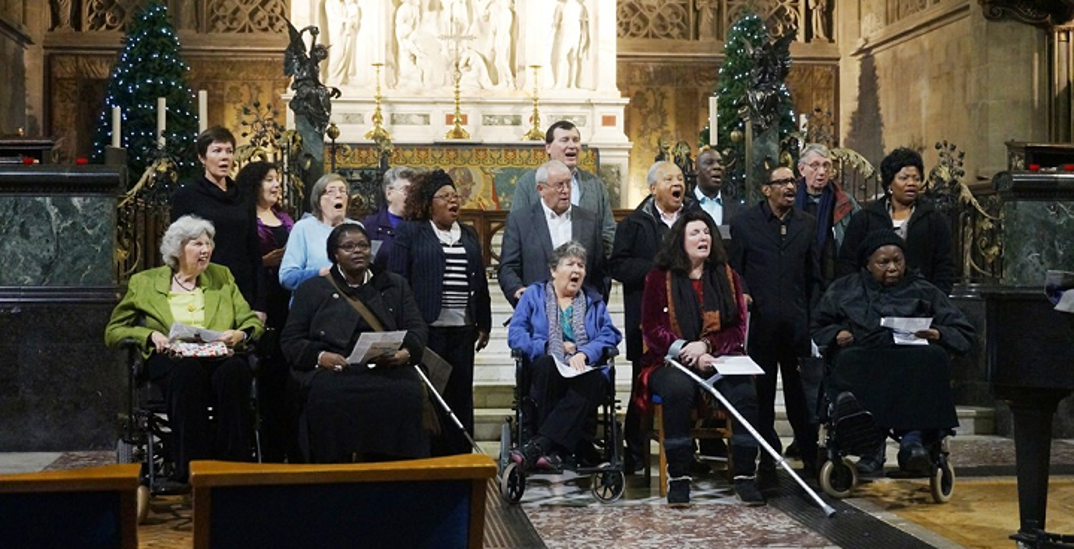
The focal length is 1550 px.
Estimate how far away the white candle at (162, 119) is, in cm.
1237.5
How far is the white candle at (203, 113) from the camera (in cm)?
1299.2
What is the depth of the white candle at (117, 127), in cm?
1216.4
